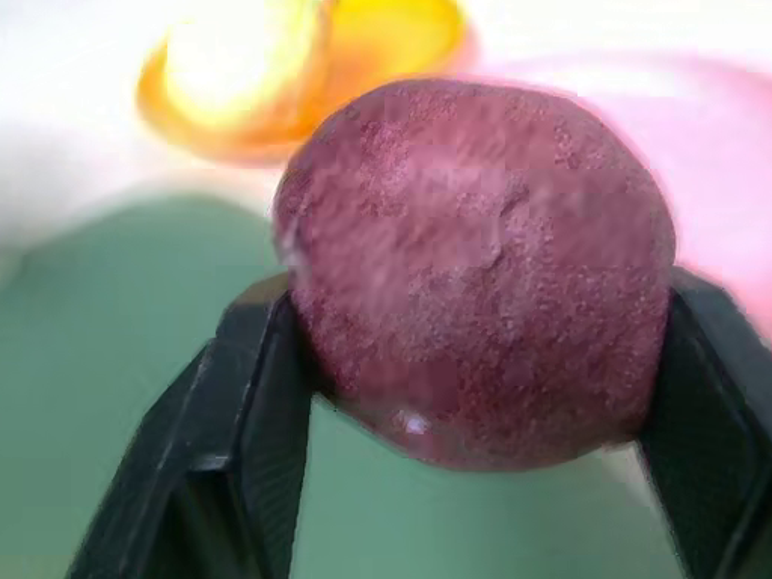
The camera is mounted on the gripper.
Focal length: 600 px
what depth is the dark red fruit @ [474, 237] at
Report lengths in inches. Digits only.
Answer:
2.8
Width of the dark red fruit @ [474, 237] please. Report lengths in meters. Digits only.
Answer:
0.050
